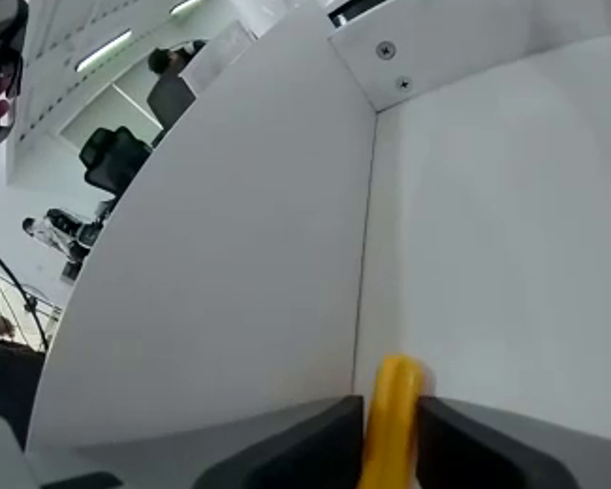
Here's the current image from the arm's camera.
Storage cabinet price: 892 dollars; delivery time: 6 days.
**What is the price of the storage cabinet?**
The storage cabinet costs 892 dollars.

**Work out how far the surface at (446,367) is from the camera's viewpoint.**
9.9cm

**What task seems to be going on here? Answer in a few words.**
Gripping a yellow object

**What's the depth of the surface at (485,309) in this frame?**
9.9cm

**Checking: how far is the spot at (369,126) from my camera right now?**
22.2cm

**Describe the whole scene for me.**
A dark two-fingered gripper is at a yellow, rounded object near the corner where white panels meet. Two screws are visible in a panel near the top. Beyond the panel on the left is a bright room with ceiling lights, a dark office chair and people, all appearing tilted.

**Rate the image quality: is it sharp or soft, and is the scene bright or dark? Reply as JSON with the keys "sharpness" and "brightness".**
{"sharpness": "soft", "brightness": "bright"}

